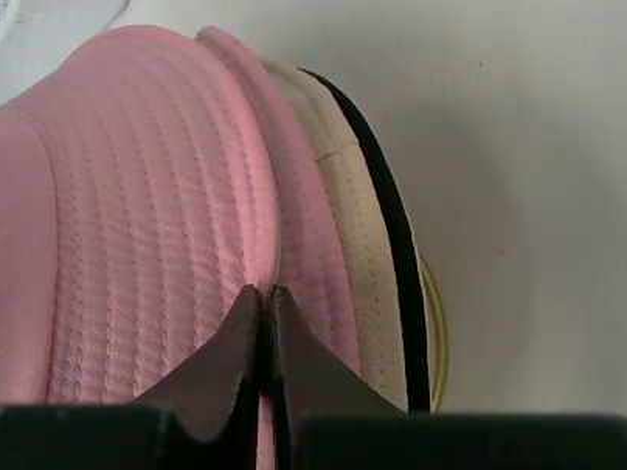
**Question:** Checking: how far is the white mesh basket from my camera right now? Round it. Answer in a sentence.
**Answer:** I don't see the white mesh basket anywhere in the frame.

**Question:** The point at (x=554, y=459): less than 6.1 cm from camera? Answer yes or no.
**Answer:** yes

**Question:** Looking at this photo, what's the depth of the point at (x=179, y=239)? Round it. Tell me briefly.
**Answer:** Approximately 16 cm.

**Question:** Is a beige brim in the frame? Answer yes or no.
**Answer:** yes

